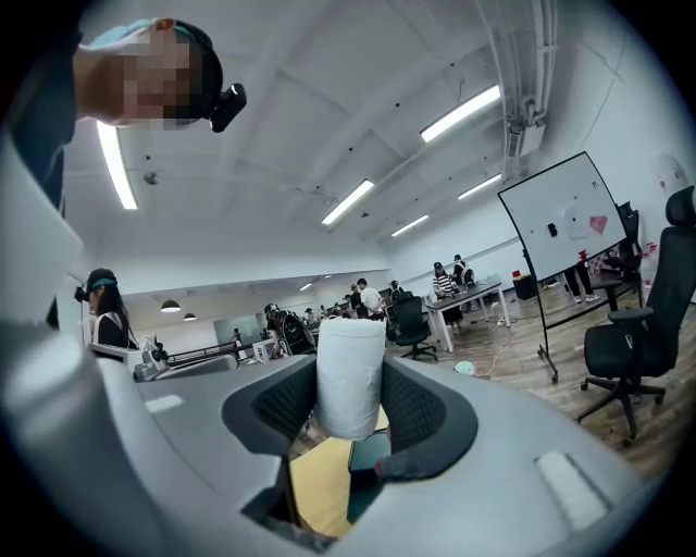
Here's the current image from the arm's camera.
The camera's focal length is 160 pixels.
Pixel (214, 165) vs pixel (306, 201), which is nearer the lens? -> Pixel (214, 165)
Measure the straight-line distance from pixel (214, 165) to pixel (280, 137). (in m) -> About 1.15 metres
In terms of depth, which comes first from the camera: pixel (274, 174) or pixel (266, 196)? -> Pixel (274, 174)
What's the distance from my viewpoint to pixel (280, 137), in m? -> About 1.89 metres
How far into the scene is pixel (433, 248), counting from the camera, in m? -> About 4.99 metres
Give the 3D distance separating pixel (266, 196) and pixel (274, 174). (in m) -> About 0.56 metres
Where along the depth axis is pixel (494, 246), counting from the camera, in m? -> About 3.70 metres
